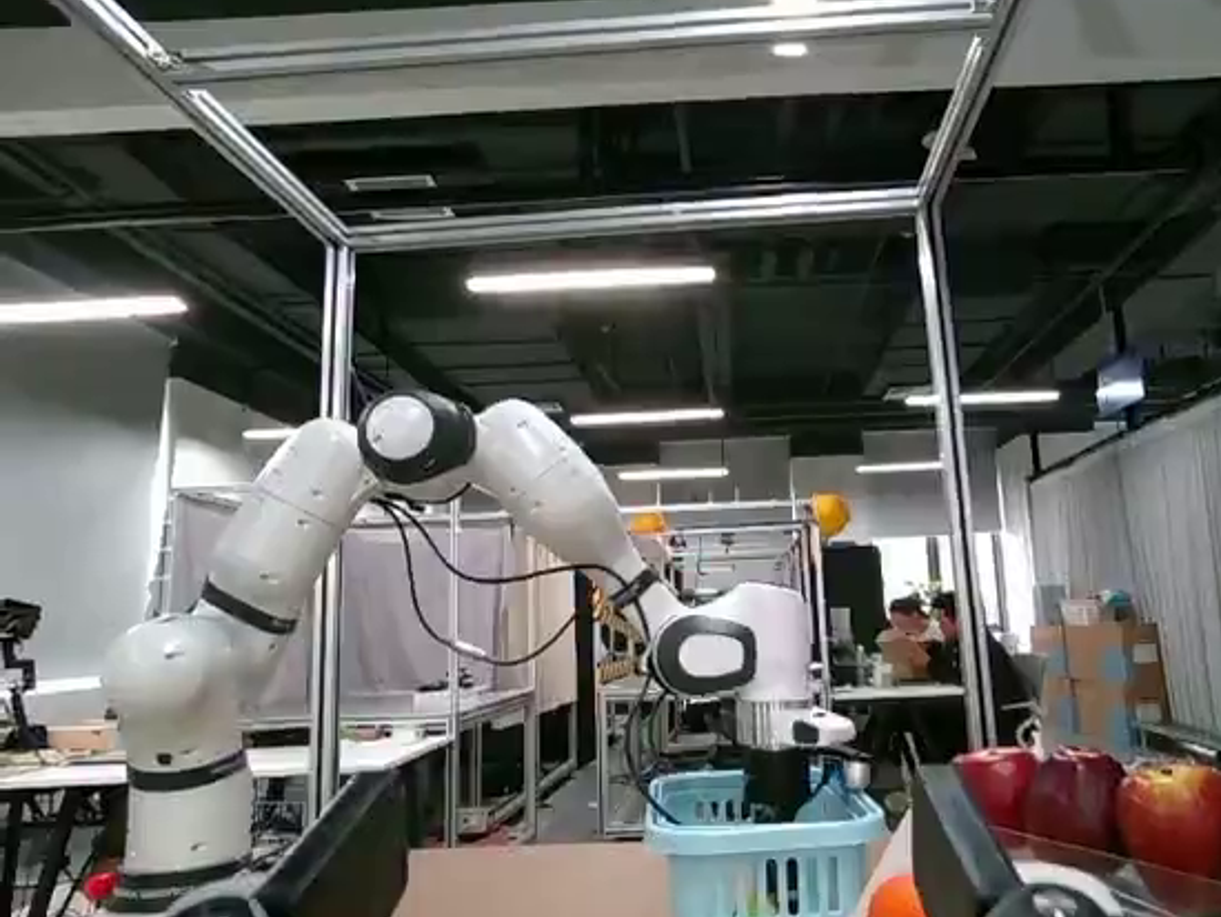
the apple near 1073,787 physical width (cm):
6
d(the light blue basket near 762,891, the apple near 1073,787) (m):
0.33
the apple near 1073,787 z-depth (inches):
23
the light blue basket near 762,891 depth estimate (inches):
31
